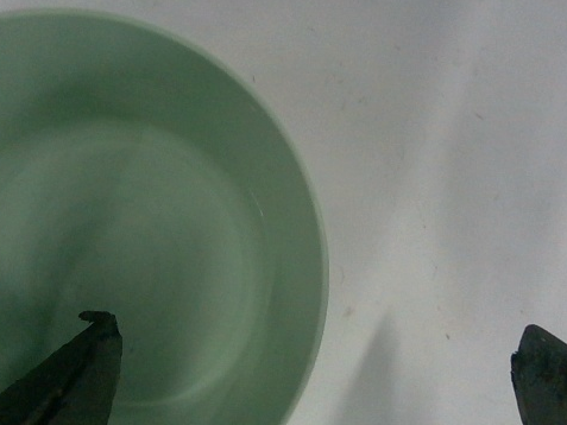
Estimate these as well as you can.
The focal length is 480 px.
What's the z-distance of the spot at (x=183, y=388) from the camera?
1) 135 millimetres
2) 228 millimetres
1
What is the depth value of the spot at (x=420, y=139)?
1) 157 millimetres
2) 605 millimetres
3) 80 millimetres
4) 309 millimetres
1
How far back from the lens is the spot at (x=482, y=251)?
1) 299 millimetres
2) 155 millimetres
2
